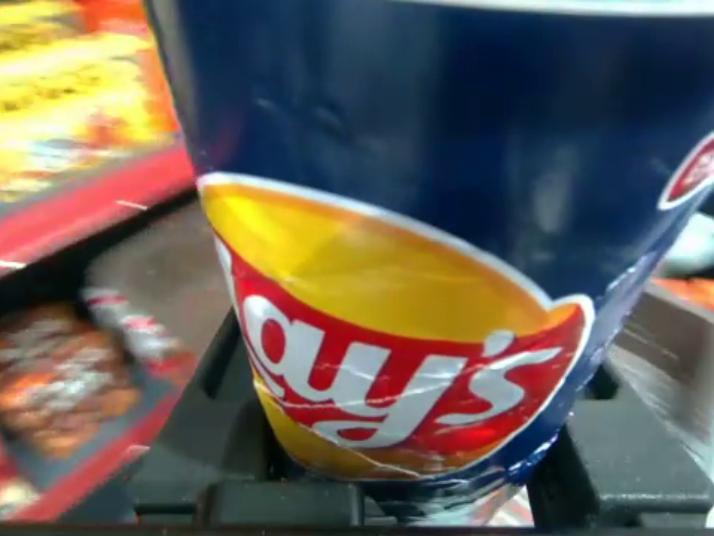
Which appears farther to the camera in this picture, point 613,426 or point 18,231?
point 18,231

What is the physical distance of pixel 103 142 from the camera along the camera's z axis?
1.536 ft

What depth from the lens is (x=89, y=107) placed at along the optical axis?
0.45 metres

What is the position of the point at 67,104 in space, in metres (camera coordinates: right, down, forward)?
(-0.258, -0.146, 0.430)

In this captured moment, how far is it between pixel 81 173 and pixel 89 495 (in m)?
0.47

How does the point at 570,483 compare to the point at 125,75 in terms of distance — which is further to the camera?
the point at 125,75

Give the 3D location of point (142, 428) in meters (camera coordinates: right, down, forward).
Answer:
(-0.312, 0.232, 0.703)

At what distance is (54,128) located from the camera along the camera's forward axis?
0.43 metres

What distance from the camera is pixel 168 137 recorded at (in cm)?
51.4

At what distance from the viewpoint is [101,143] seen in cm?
46.8

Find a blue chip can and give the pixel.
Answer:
[479, 268]

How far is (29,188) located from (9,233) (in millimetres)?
52

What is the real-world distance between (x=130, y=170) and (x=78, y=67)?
0.10 m

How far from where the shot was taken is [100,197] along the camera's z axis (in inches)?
18.25

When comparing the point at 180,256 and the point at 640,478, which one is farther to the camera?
the point at 180,256

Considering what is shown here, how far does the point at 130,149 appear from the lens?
49.1 centimetres

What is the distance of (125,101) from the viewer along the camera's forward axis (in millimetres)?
468

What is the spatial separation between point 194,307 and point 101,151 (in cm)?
17.7
